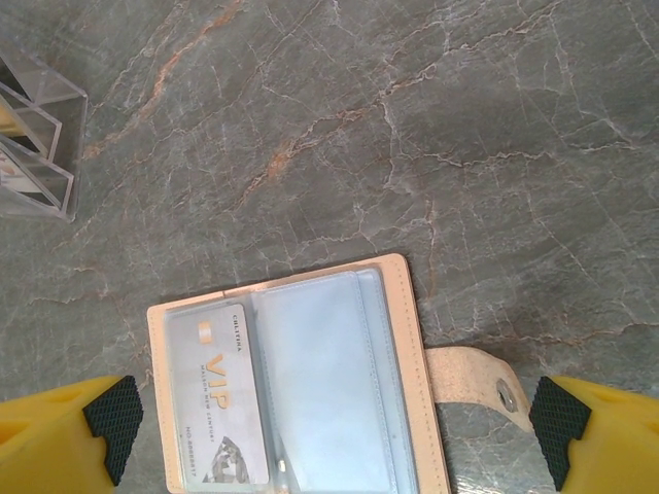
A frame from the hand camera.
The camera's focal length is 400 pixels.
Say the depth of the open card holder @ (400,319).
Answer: About 16.8 centimeters
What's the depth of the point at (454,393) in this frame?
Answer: About 15.8 centimeters
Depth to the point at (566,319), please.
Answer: About 14.4 centimeters
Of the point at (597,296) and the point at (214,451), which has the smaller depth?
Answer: The point at (597,296)
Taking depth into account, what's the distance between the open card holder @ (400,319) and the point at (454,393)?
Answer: About 3.5 centimeters
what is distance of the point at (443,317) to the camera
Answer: About 16.4 centimeters
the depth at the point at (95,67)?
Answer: About 28.9 centimeters
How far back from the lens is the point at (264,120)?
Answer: About 21.4 centimeters
